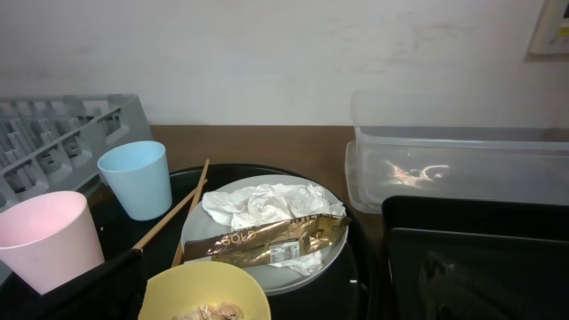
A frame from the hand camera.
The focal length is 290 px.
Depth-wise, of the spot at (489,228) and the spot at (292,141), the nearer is the spot at (489,228).
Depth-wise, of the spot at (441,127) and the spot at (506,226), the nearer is the spot at (506,226).
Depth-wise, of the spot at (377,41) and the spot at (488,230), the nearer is the spot at (488,230).
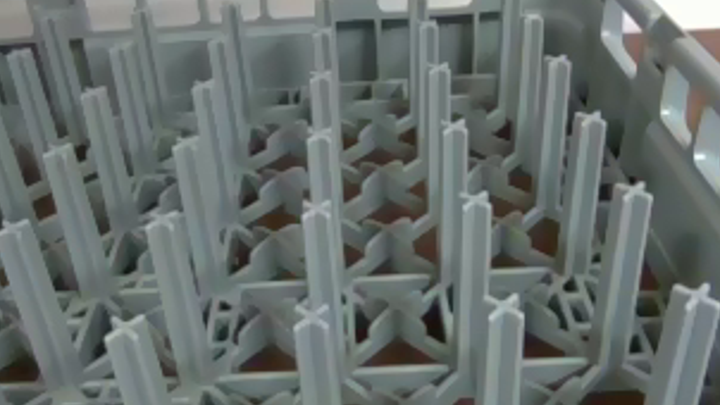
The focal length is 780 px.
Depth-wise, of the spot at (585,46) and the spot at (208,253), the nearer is the spot at (208,253).
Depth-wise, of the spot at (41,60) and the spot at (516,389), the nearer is the spot at (516,389).
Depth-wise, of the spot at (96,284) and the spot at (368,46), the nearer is the spot at (96,284).
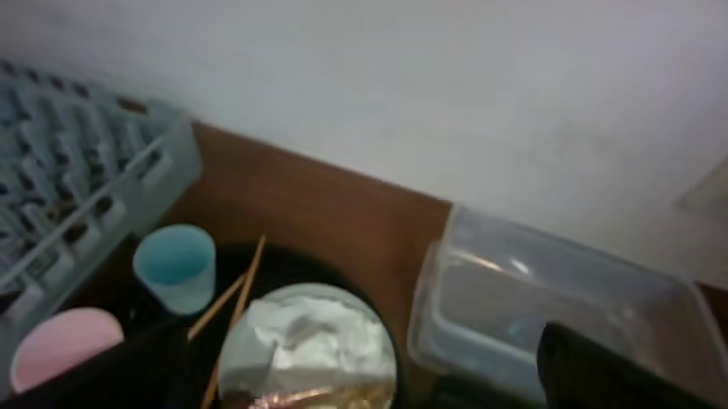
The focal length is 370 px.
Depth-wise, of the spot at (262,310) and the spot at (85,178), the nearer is the spot at (262,310).
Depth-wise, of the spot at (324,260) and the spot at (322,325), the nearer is the spot at (322,325).
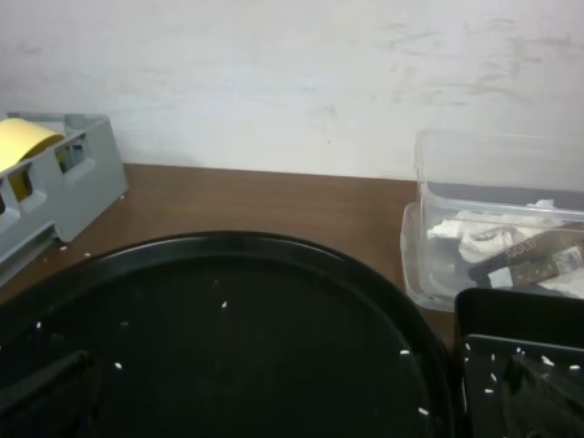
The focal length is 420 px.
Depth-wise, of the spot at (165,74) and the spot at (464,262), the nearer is the spot at (464,262).
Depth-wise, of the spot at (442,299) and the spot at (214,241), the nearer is the spot at (442,299).
